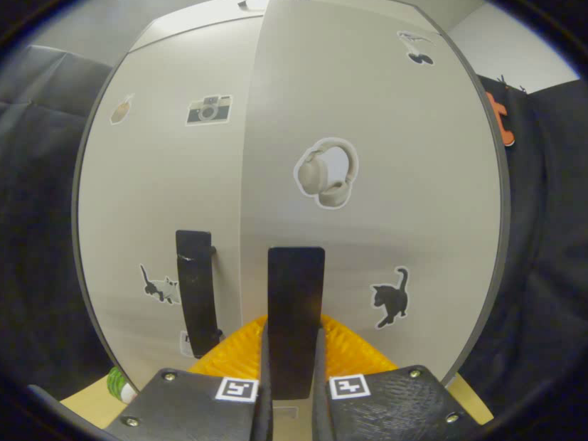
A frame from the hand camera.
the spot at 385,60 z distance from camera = 0.149 m
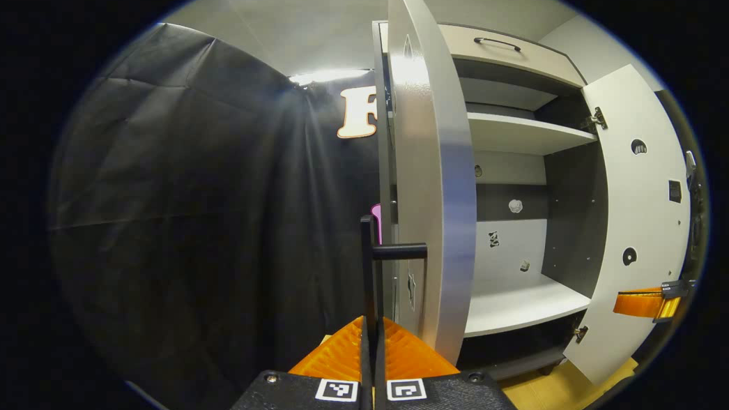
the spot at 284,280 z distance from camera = 0.816 m
